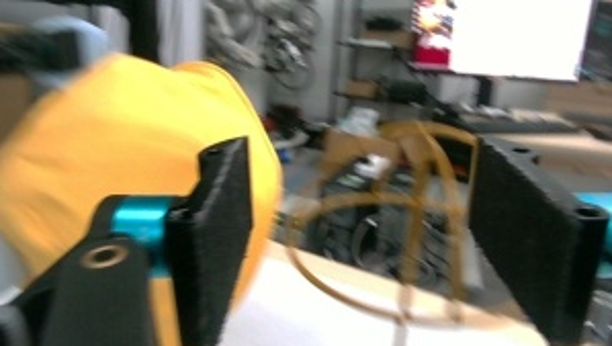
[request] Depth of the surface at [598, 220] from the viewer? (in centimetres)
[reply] 6.9 cm
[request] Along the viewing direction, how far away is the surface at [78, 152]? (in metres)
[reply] 0.226 m
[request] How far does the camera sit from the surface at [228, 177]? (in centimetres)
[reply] 8.5 cm
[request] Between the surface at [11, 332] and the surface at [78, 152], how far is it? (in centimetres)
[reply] 18.2 cm
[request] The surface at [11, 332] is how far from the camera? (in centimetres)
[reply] 6.3 cm
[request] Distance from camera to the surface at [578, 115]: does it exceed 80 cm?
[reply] Yes
